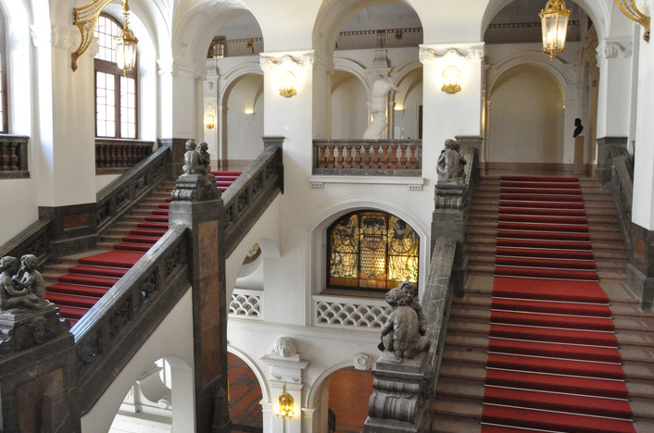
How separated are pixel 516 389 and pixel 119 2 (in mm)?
10370

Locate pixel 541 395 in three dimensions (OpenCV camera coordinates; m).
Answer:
(2.47, 2.06, 6.74)

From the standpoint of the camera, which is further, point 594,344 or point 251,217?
point 251,217

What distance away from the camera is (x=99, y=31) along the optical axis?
11862 millimetres

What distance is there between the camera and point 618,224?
32.4ft

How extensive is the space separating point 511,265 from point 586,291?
3.99ft

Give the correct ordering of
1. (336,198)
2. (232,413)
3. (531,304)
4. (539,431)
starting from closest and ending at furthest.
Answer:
(539,431) < (531,304) < (336,198) < (232,413)

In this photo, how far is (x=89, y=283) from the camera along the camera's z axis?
9047 millimetres

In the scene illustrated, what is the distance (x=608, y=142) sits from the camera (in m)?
11.8

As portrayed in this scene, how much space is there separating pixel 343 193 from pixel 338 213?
1.85 ft

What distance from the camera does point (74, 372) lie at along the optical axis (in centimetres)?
608

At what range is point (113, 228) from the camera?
1115 centimetres

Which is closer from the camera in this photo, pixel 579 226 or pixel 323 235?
pixel 579 226

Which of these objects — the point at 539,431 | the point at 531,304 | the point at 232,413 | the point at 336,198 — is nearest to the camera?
the point at 539,431

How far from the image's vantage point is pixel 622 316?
7.76 m

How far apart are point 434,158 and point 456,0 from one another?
3.06 m

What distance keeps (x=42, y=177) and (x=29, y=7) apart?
2.78m

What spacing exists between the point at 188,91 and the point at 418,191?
6.03 m

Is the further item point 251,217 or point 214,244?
point 251,217

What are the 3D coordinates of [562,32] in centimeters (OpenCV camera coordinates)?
(294, -230, 729)

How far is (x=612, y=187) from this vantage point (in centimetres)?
1052

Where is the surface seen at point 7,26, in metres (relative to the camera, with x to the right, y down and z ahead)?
(-5.26, -3.14, 9.40)

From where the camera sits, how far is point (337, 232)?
43.1 feet
